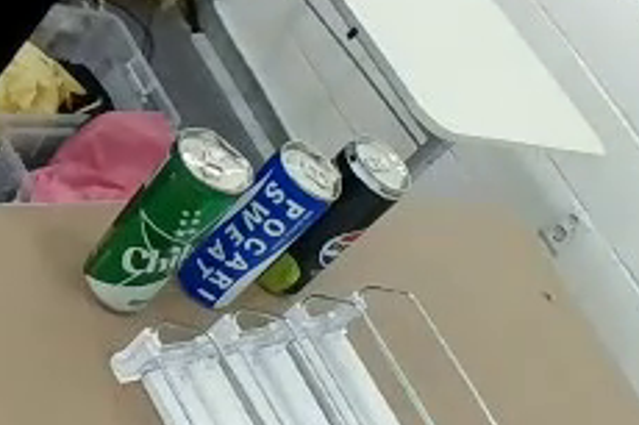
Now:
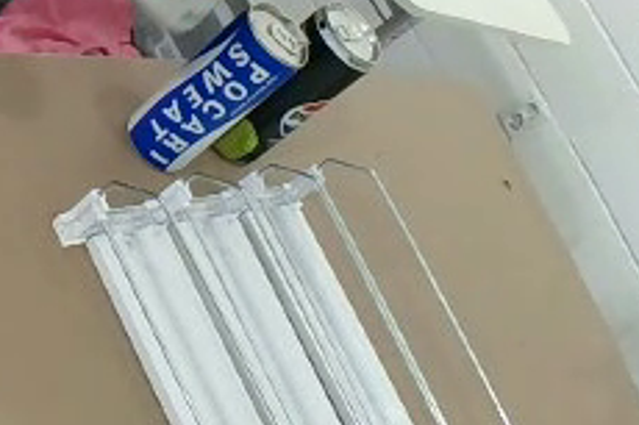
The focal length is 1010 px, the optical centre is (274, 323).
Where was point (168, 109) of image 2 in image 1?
[212, 248]
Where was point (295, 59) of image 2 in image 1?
[328, 193]
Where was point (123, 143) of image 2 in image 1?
[172, 282]
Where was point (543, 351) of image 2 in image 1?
out of view
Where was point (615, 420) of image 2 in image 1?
out of view
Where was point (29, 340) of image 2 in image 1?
out of view
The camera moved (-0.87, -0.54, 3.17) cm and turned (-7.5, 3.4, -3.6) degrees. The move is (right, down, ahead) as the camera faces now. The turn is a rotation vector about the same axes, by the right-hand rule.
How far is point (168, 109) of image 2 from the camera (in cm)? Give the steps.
Same point in image 1: (212, 248)
Lens distortion: small
With the camera's turn undone = (212, 248) rotated by (7.5, -3.4, 3.6) degrees = (159, 106)
Shift in x = 159 − 168 = -9 px, too small to triangulate
Depth by eye ≈ 65.1 cm
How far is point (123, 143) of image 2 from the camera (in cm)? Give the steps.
Same point in image 1: (172, 282)
Lens distortion: small
With the camera's turn undone = (172, 282) rotated by (7.5, -3.4, 3.6) degrees = (116, 139)
Shift in x = 116 − 123 = -7 px, too small to triangulate
Depth by eye ≈ 67.0 cm
